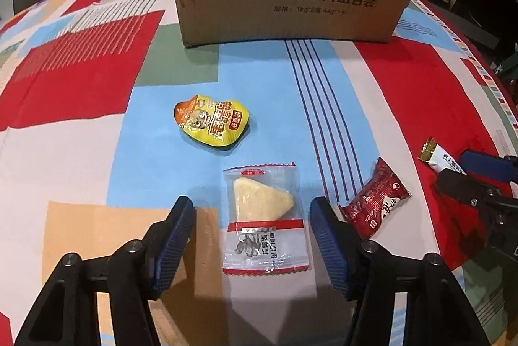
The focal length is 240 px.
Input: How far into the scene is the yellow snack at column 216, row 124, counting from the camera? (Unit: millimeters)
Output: Close to 140 mm.
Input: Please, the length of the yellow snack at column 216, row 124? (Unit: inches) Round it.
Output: It measures roughly 2 in.
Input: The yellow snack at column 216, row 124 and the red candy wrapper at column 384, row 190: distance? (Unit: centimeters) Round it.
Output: Somewhere around 11 cm.
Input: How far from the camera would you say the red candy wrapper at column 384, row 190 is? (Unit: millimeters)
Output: Somewhere near 115 mm.
